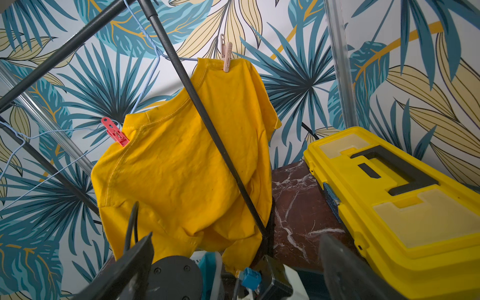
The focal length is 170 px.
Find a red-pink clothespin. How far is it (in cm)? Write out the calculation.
Position in the image: (114, 131)
Edges: (102, 118), (125, 145)
Span in the image = √((125 - 102)² + (145 - 118)²) = 35 px
True span ≈ 5.6 cm
Depth = focal length · true span / span in the image = 170 · 5.6 / 35 = 27.2 cm
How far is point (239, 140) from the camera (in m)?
0.42
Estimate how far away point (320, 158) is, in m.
0.42
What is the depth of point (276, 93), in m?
0.66
